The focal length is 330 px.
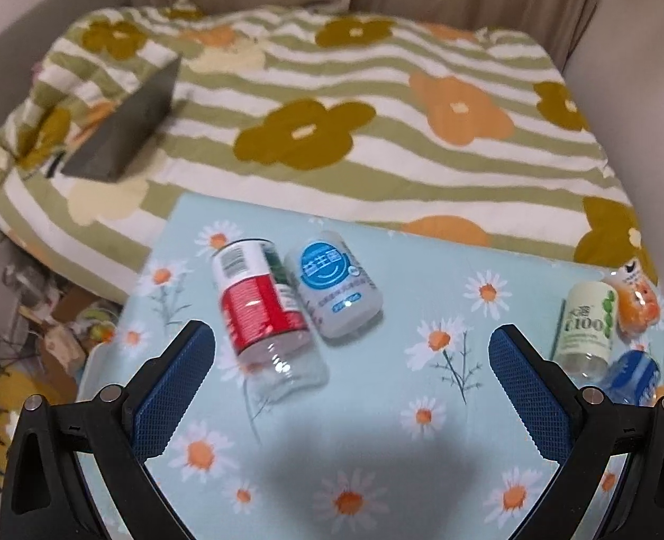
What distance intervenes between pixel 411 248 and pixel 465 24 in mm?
1318

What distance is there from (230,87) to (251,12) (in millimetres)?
533

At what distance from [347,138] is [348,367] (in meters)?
0.491

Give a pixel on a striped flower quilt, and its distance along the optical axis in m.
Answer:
(355,118), 0.650 m

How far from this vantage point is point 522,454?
23.9 centimetres

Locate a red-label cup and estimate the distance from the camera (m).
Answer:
(263, 309), 0.245 m

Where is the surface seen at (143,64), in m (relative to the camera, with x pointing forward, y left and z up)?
(0.737, 0.603, 0.605)

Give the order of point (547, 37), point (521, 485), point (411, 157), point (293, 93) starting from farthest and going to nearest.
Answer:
point (547, 37) → point (293, 93) → point (411, 157) → point (521, 485)

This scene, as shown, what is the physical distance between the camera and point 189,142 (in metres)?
0.666

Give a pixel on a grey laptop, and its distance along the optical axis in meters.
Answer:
(127, 124), 0.547 meters

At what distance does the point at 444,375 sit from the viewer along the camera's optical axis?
0.914 ft

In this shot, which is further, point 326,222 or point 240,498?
point 326,222

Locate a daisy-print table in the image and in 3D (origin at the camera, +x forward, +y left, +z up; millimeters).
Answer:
(355,437), at (257, -18, -146)

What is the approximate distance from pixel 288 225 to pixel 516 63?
1.061 meters

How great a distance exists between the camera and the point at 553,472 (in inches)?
8.84

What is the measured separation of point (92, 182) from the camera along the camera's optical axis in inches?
23.75

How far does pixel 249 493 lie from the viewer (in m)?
0.231

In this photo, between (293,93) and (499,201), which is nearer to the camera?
(499,201)

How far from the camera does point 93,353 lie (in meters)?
0.238

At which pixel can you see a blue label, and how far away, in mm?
(334, 286), 254 mm

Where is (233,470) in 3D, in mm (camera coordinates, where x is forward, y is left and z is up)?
(240, 89, -179)

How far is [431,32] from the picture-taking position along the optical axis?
913 millimetres
